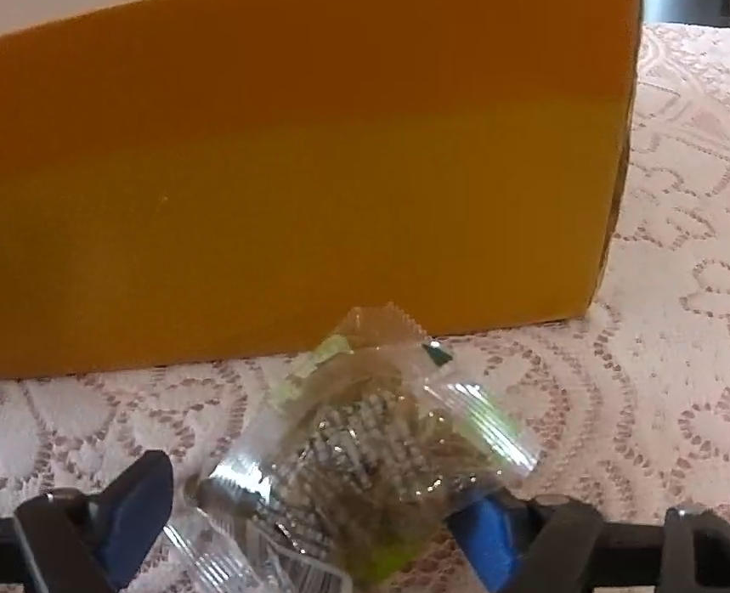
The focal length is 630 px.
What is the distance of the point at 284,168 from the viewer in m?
0.158

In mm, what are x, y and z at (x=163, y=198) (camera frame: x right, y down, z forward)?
(-53, -26, 160)

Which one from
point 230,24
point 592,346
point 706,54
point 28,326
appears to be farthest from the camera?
point 706,54

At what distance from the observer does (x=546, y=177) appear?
167mm

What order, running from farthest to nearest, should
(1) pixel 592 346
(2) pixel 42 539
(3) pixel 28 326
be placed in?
(1) pixel 592 346 → (3) pixel 28 326 → (2) pixel 42 539

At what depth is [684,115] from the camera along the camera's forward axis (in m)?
0.351

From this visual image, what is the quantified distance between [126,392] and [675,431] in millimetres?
187

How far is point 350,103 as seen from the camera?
0.147 m

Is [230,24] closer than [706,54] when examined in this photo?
Yes

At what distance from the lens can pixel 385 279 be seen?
0.623ft

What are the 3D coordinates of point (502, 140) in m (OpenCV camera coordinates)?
(0.036, -0.040, 0.157)

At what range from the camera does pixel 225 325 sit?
198 millimetres

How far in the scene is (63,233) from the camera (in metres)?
0.164

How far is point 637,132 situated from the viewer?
335 mm

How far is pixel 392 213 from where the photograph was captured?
0.565ft

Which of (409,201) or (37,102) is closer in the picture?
(37,102)

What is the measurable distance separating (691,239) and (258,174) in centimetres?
20.7

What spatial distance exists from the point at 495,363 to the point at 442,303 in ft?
0.115

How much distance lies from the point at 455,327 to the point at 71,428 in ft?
0.440

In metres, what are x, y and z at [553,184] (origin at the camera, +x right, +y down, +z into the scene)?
(0.052, -0.031, 0.169)

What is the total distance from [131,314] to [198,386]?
1.31 inches

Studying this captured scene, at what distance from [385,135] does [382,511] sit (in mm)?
89

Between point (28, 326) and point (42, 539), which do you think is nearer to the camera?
point (42, 539)
